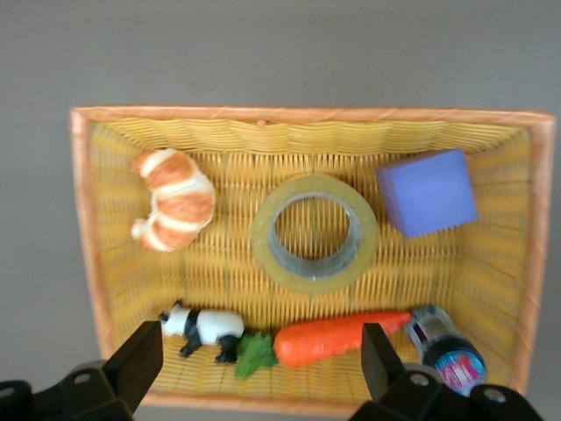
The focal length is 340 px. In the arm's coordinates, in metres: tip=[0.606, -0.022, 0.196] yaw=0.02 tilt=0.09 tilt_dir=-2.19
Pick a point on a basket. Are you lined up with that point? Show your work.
Basket: pixel (478, 269)
Where the gripper would land: (282, 248)
Offset right in the picture ~ 0.193 m
Offset up in the picture ~ -0.022 m
Picture right, in the arm's axes = (cos(yaw), sin(yaw)) = (cos(0.02), sin(0.02)) = (1.000, 0.020)
Picture up, in the arm's axes = (-sin(yaw), cos(yaw)) = (-0.020, 1.000)
Move = offset right * picture right + offset up * picture up = 0.193 * (1.000, 0.020) + (-0.022) * (-0.020, 1.000) = (0.193, -0.018) m
New position = tip + move = (0.606, -0.022) + (0.193, -0.018) = (0.799, -0.040) m
Length of the move = sqrt(0.193**2 + (-0.018)**2) = 0.194 m
Lined up (within 0.02 m)? 0.194 >= 0.02, so no
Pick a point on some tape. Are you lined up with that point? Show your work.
Tape: pixel (337, 271)
Where the gripper would land: (282, 248)
Offset right in the picture ~ 0.053 m
Offset up in the picture ~ -0.016 m
Picture right, in the arm's axes = (cos(yaw), sin(yaw)) = (cos(0.02), sin(0.02)) = (1.000, 0.020)
Picture up, in the arm's axes = (-sin(yaw), cos(yaw)) = (-0.020, 1.000)
Move = offset right * picture right + offset up * picture up = 0.053 * (1.000, 0.020) + (-0.016) * (-0.020, 1.000) = (0.053, -0.015) m
New position = tip + move = (0.606, -0.022) + (0.053, -0.015) = (0.659, -0.037) m
Length of the move = sqrt(0.053**2 + (-0.015)**2) = 0.055 m
Lined up (within 0.02 m)? 0.055 >= 0.02, so no
